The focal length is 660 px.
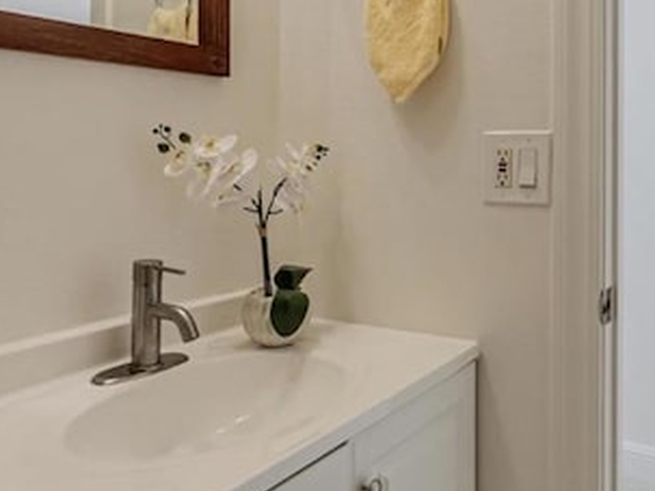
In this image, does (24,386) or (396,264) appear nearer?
(24,386)

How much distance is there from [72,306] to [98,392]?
16 centimetres

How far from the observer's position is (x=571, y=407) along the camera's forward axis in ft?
3.66

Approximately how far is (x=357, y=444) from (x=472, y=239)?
18.0 inches

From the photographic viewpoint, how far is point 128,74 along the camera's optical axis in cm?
121

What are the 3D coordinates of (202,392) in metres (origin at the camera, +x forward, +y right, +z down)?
(1.18, -0.19, 0.24)

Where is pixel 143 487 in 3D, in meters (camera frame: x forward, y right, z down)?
(0.76, -0.18, 0.24)

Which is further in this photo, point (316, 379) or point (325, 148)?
point (325, 148)

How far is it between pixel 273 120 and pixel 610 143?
725 millimetres

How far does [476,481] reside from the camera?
1.23m

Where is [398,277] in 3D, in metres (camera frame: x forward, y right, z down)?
(1.31, 0.15, 0.06)

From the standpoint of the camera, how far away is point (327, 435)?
86 centimetres

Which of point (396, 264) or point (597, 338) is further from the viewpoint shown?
point (396, 264)

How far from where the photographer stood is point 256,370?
121 cm

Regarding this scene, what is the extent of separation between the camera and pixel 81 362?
1.16m

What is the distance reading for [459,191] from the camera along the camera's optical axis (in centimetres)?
122

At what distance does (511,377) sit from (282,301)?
0.43 m

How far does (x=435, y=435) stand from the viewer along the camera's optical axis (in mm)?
1109

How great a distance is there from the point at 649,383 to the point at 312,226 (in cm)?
165

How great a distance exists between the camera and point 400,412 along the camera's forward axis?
1.02m

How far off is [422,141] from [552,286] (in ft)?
1.22
